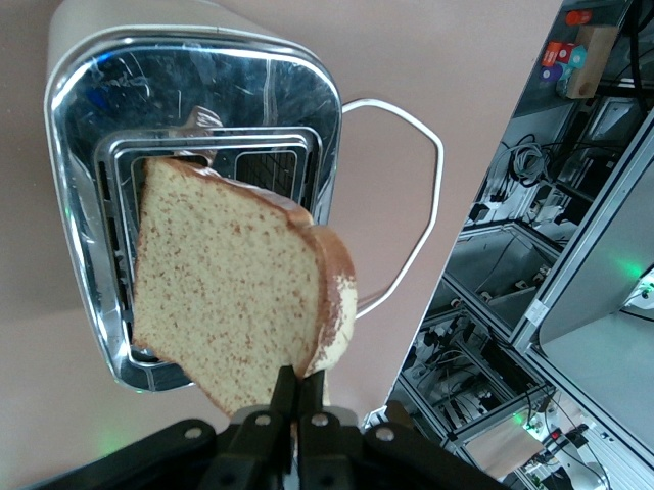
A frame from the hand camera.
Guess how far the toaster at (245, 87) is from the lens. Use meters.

0.194 m.

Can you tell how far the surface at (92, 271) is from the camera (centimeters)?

21.6 cm.

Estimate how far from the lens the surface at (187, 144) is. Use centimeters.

19.6 cm.

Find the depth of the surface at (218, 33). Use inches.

7.1 in.

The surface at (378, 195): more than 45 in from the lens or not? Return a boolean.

False

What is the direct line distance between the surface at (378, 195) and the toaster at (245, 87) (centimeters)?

36.5 cm.

